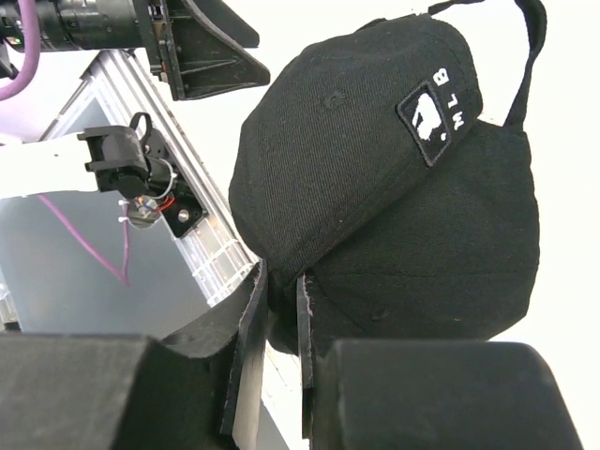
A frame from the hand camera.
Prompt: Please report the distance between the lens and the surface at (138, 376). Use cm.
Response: 3.6 centimetres.

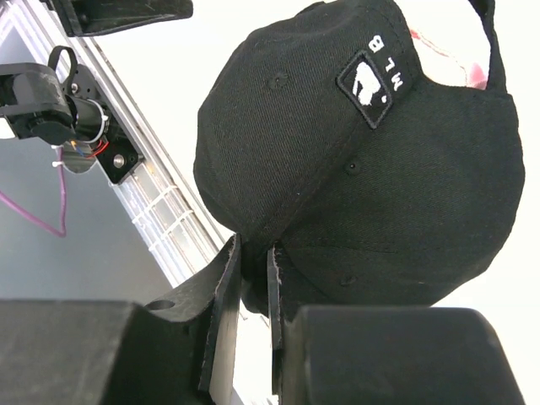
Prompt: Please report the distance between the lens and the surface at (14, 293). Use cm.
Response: 62.9 centimetres.

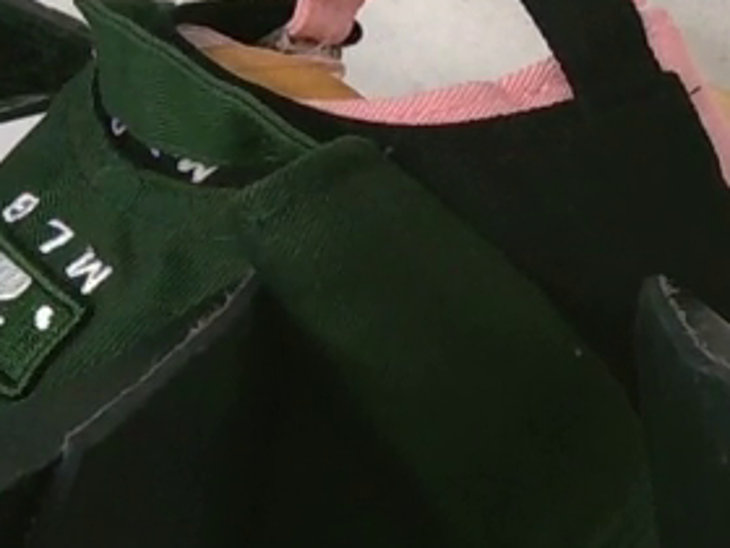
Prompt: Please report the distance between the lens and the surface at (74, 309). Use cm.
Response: 15.7 centimetres.

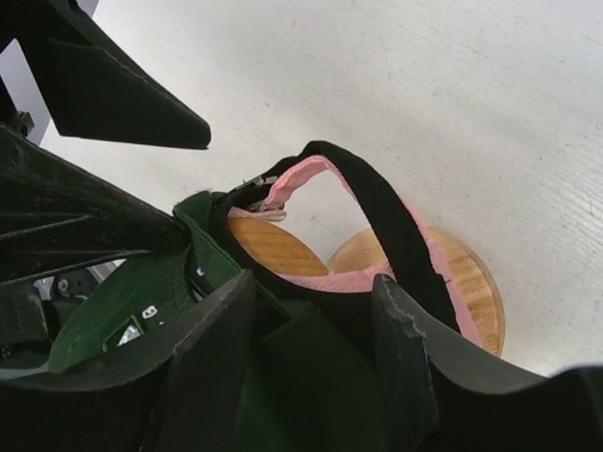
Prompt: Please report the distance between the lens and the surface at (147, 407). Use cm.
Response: 6.6 centimetres.

